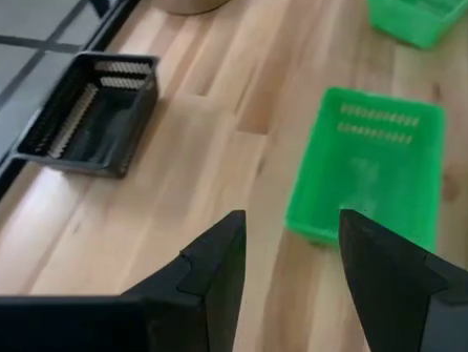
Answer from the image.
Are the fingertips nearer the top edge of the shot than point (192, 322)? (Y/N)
Y
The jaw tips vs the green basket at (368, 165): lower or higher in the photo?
lower
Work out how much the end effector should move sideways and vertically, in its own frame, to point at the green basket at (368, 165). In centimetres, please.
right by 9.7 cm and down by 6.4 cm
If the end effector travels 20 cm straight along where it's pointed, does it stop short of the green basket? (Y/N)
Y
